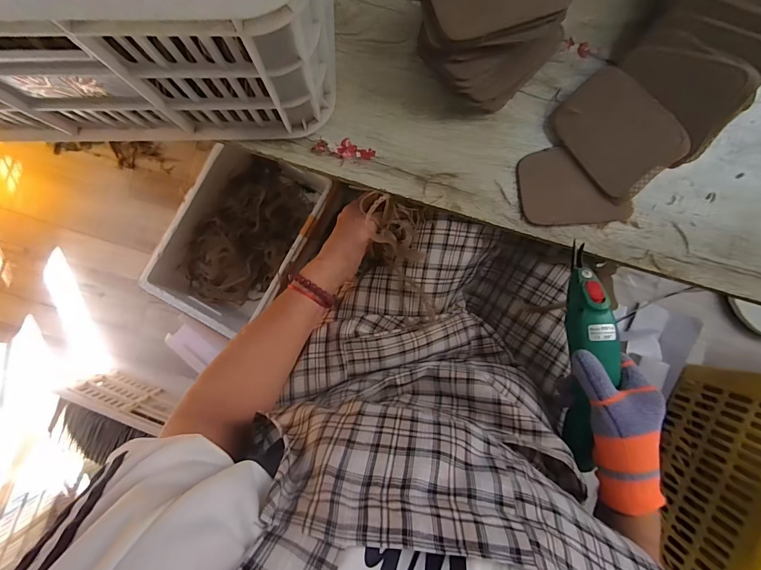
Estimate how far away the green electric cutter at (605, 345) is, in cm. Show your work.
Opposite edges: (583, 245), (577, 467)
True size across the view ≈ 23.4 cm
Size in pixels = √((583 − 577)² + (467 − 245)²) = 222 px
Focal length ≈ 360 px
Depth = focal length × true size ÷ size in pixels = 360 × 23.4 ÷ 222 = 37.9 cm
